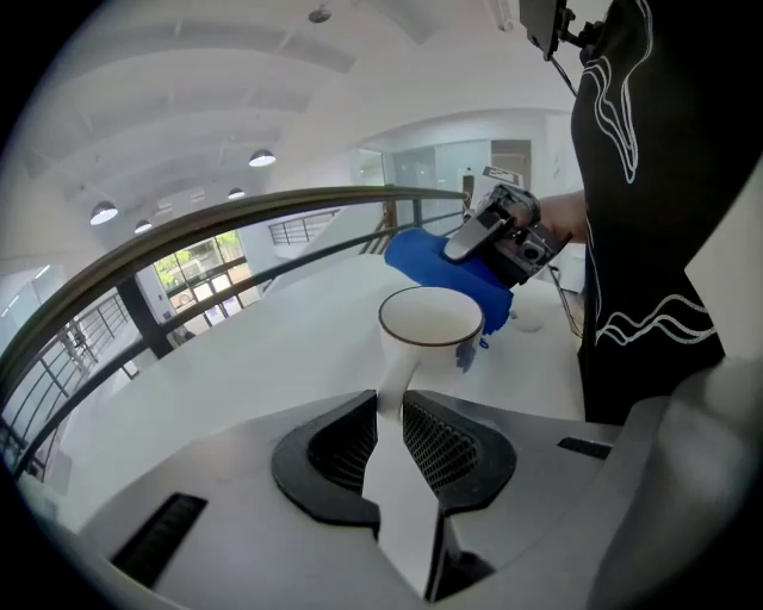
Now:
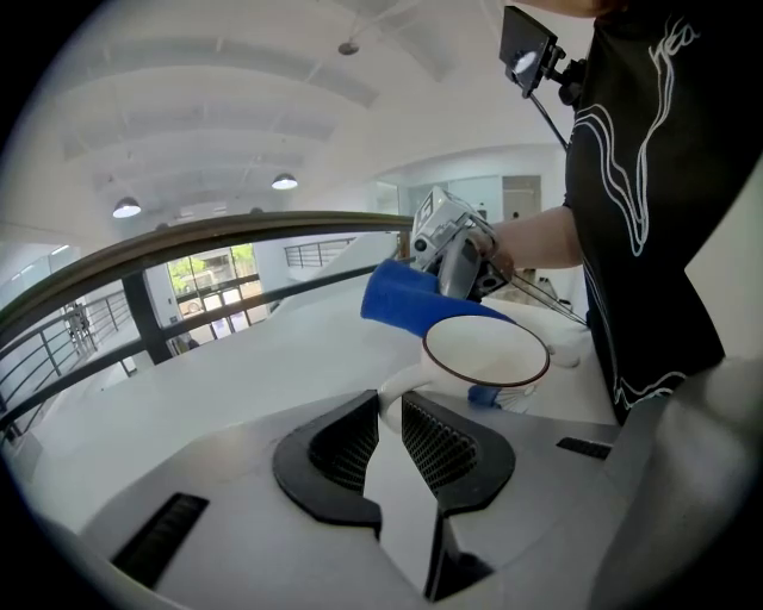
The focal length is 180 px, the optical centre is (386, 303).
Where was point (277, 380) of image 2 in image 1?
[272, 351]
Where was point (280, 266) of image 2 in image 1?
[266, 245]
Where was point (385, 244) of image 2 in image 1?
[373, 215]
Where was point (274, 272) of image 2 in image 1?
[261, 252]
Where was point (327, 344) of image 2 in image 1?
[313, 317]
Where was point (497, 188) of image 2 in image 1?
[486, 152]
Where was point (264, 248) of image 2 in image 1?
[248, 230]
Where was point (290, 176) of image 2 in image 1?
[267, 152]
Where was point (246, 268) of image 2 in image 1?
[232, 252]
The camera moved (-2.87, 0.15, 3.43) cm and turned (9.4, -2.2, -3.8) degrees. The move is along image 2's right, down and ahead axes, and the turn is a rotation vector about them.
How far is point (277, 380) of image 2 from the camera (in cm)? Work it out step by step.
Same point in image 1: (272, 351)
Lens distortion: too large to triangulate
Estimated depth ≈ 20.1 cm
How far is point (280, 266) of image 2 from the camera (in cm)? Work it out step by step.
Same point in image 1: (266, 245)
Lens distortion: too large to triangulate
Estimated depth ≈ 663.7 cm
